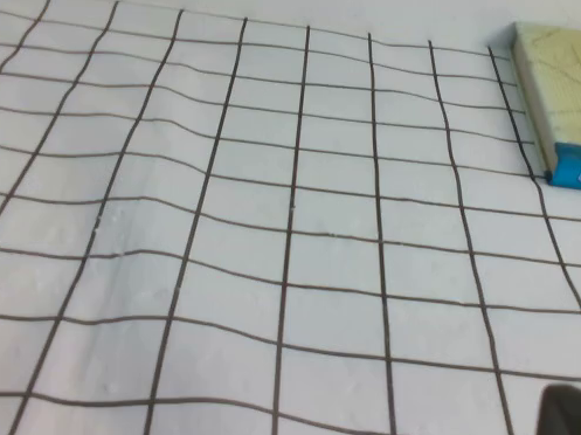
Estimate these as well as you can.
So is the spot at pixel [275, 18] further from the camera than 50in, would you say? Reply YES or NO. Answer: NO
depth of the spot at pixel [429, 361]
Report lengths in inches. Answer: Around 12.3in
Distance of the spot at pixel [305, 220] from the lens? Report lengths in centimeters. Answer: Around 38.1cm
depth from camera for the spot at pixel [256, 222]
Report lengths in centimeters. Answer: Around 37.3cm
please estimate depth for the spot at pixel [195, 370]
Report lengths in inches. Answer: Around 11.4in
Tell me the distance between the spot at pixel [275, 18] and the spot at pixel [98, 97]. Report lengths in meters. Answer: Around 0.179m
